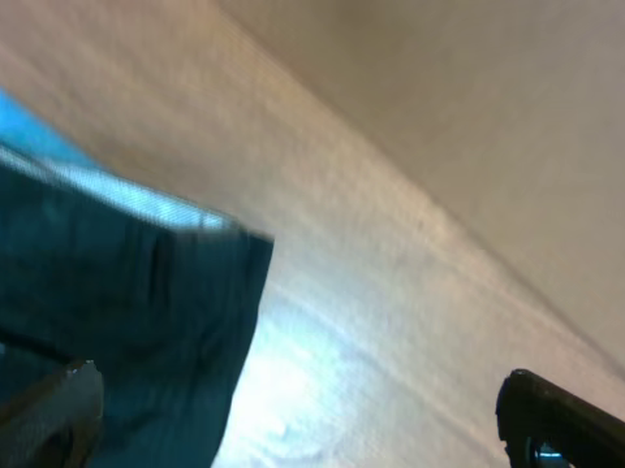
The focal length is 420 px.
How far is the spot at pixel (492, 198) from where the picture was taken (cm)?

37.4 centimetres

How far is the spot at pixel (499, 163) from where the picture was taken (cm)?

33.6 centimetres

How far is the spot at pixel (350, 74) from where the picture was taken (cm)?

35.4 centimetres

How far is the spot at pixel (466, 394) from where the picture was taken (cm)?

41.0 centimetres

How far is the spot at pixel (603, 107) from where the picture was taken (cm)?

25.3 centimetres

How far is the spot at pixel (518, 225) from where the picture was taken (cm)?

38.3 centimetres

